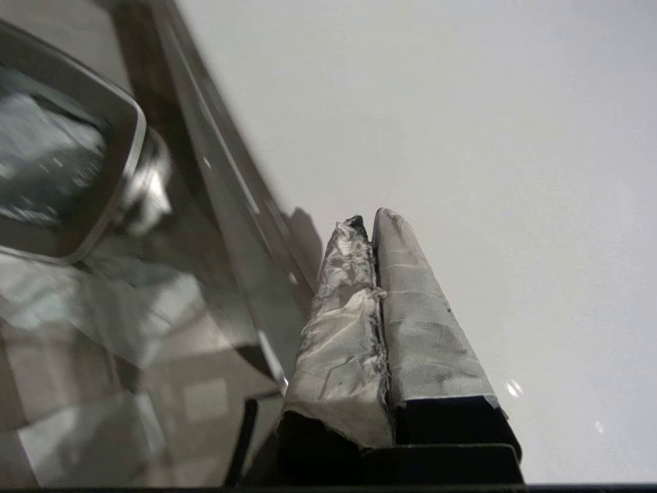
(1) How far into the scene is the spot at pixel [219, 282], counting from the camera?
[A] 29.4 inches [B] 52.8 inches
Solution: A
(2) Is it more than 6.6 inches from the camera to the spot at pixel [114, 172]?
[A] No [B] Yes
Solution: B
(3) Does the spot at pixel [174, 413] sit beyond the 20 inches mark from the camera?
[A] No [B] Yes
Solution: B
(4) which one closer to camera, the spot at pixel [241, 449] or the spot at pixel [47, 218]?
[A] the spot at pixel [47, 218] [B] the spot at pixel [241, 449]
Solution: A
